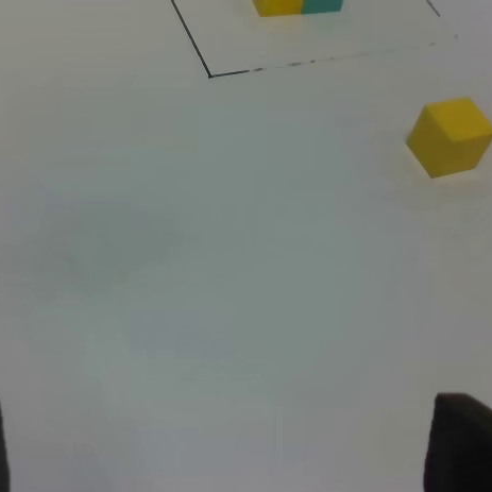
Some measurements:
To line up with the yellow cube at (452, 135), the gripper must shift right.
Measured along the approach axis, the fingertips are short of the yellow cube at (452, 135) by 0.338 meters.
